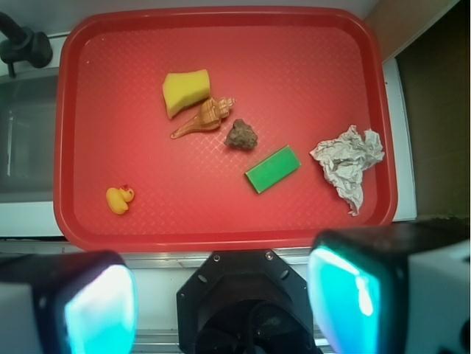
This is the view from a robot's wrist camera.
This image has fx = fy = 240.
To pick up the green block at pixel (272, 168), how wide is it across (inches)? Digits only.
1.2
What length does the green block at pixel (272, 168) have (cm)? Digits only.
6.2
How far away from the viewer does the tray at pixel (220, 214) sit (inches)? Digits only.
11.3
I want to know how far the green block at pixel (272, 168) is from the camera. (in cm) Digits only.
28.0
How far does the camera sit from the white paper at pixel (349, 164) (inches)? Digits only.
10.7
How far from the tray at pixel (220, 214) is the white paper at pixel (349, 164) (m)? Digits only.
0.159
